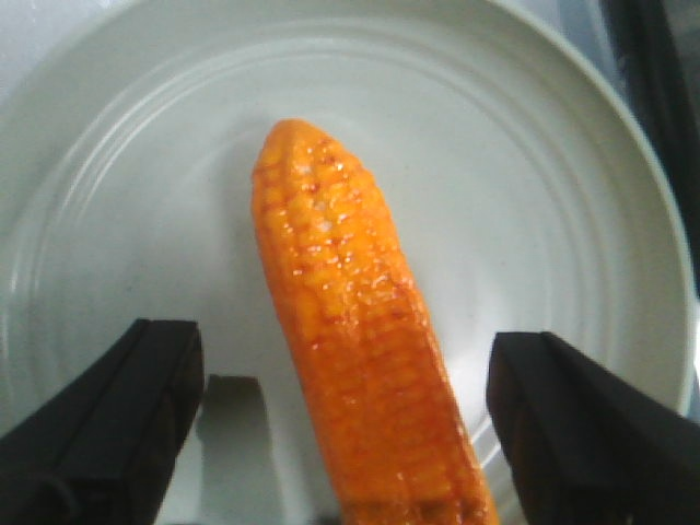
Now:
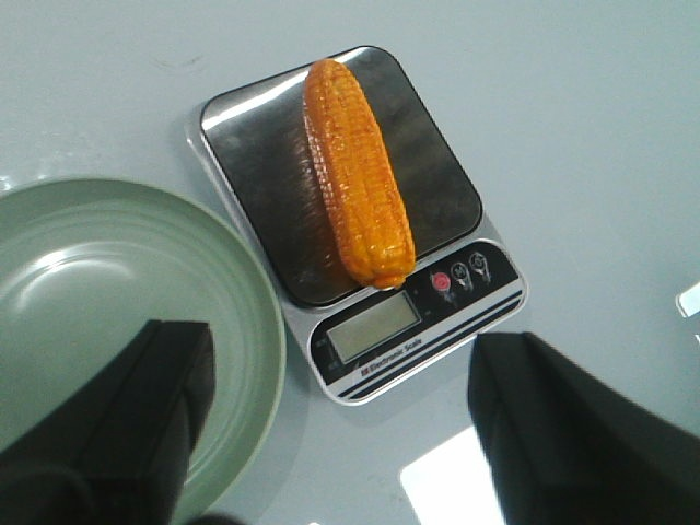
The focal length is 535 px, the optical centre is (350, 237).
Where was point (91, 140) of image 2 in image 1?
out of view
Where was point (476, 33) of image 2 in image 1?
out of view
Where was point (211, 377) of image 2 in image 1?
on the gripper
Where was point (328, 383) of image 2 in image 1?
out of view
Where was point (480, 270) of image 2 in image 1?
out of view
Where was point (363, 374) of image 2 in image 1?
out of view
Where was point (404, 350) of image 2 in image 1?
out of view
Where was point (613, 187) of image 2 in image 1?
out of view
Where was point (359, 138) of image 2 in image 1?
moved
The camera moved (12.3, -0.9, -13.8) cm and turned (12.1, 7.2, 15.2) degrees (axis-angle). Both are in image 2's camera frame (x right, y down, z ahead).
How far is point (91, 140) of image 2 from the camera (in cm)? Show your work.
Match in image 1: out of view, so can't triangulate
Estimated depth ≈ 33.2 cm
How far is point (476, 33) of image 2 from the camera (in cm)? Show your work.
Match in image 1: out of view, so can't triangulate
Estimated depth ≈ 42.2 cm
